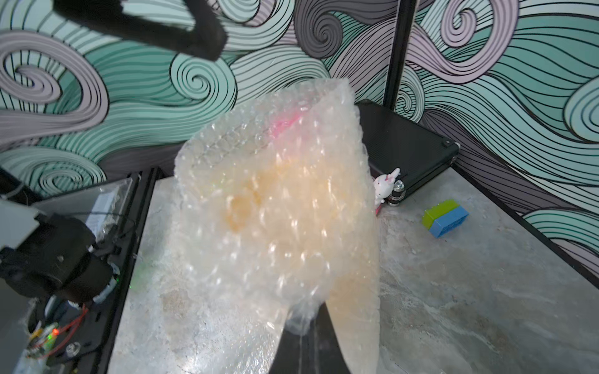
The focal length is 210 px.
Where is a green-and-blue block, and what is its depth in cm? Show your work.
Location: (452, 218)
Endpoints: (430, 232), (466, 211)
Span in the image = √((466 - 430)² + (232 - 211)²) = 42 px
Physical span ≈ 7.7 cm
Distance from the camera = focal length × physical span / span in the image = 210 × 7.7 / 42 = 38.5 cm
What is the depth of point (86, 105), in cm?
46.0
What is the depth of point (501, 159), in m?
0.43
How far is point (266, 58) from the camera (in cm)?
52.1
